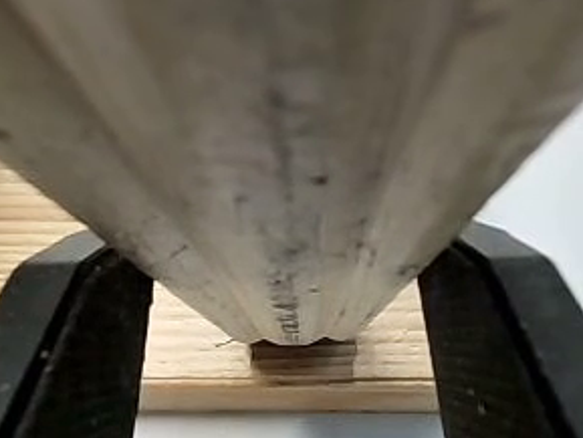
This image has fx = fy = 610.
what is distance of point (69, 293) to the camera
Its depth is about 2.7 inches.
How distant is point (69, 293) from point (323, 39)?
That's roughly 1.8 inches.
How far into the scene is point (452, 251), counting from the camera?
3.2 inches from the camera.
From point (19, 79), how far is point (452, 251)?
Roughly 2.3 inches.
